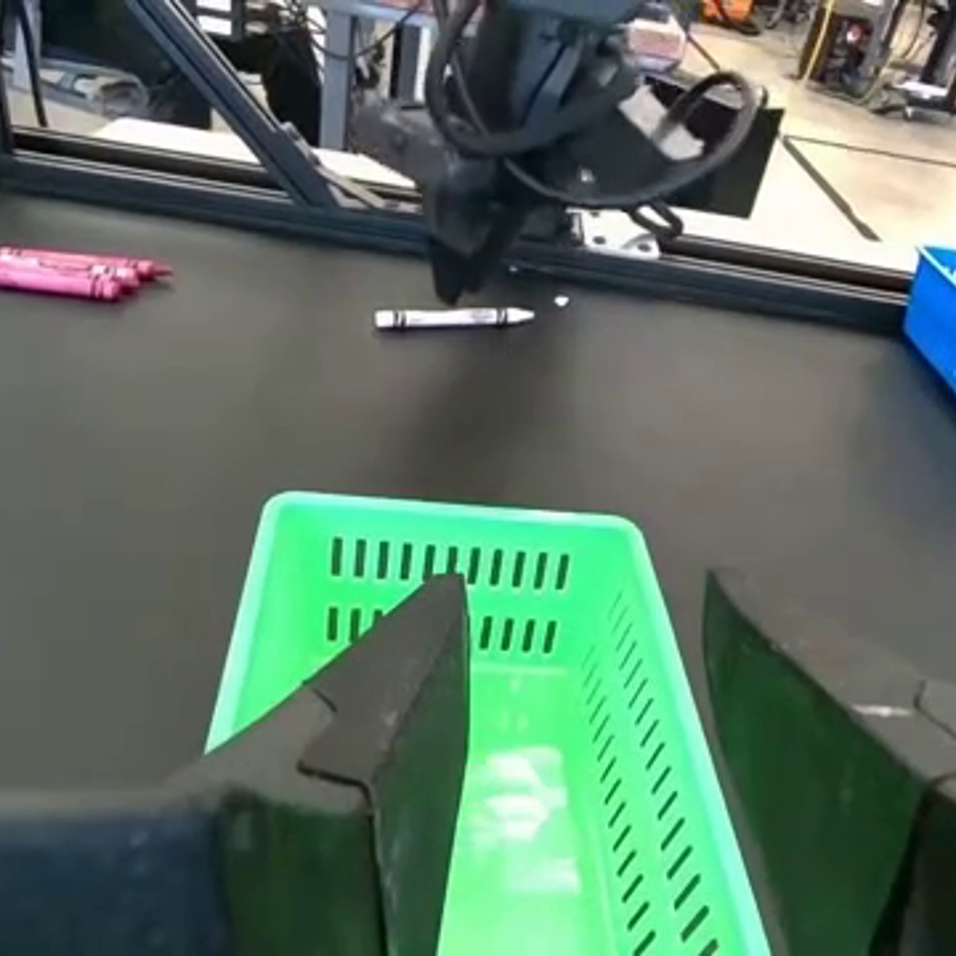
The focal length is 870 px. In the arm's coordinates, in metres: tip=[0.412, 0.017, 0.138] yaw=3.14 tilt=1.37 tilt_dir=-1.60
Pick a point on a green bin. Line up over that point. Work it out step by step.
Green bin: pixel (598, 861)
Going straight down, the gripper lands: below the picture
Offset right in the picture ≈ 0.036 m
Offset up in the picture ≈ 0.059 m
Picture right, in the arm's axes = (cos(yaw), sin(yaw)) = (cos(3.14), sin(3.14)) = (-1.000, 0.002)
Picture up, in the arm's axes = (-sin(yaw), cos(yaw)) = (-0.002, -1.000)
Move = offset right × picture right + offset up × picture up = 0.036 × (-1.000, 0.002) + 0.059 × (-0.002, -1.000) = (-0.036, -0.059) m
Target = tip + move = (0.412, 0.017) + (-0.036, -0.059) = (0.376, -0.042) m
Distance to move = √((-0.036)² + (-0.059)²) = 0.069 m
Already lined up (within 0.02 m)? 0.069 ≥ 0.02, so no
